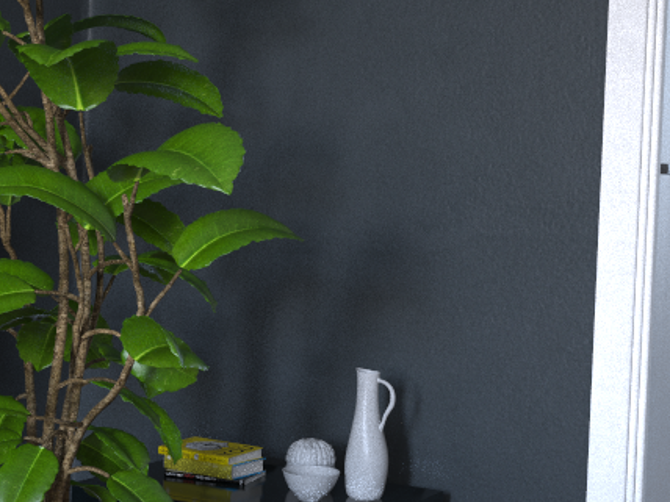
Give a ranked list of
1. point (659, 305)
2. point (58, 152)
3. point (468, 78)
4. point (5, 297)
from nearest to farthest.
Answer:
point (5, 297) < point (58, 152) < point (468, 78) < point (659, 305)

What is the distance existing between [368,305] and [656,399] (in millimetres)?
720

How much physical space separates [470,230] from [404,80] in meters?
0.37

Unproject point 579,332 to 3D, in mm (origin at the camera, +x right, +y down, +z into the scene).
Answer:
(510, 170, 2935)

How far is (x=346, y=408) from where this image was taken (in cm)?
319

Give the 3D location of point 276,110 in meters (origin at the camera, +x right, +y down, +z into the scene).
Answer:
(-0.14, -0.33, 3.27)

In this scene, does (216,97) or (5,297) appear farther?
(216,97)

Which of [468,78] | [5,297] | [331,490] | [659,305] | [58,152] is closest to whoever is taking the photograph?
[5,297]

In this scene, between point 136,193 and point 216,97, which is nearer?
point 136,193

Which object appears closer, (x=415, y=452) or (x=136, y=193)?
(x=136, y=193)

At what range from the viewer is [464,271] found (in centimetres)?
305

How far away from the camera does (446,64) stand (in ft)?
10.1

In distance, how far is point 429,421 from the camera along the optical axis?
3097mm

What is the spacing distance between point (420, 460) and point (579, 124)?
2.69 feet

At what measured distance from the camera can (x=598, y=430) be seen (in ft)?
9.46

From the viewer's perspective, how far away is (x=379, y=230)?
10.3 feet

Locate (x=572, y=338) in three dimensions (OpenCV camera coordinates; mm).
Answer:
(495, 183, 2943)

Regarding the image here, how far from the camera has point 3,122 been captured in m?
2.27

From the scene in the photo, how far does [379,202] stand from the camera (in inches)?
124

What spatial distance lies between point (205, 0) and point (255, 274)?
2.22 feet

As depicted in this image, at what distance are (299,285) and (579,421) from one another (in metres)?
0.72

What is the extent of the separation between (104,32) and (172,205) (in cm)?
49

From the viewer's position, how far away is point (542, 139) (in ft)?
9.73
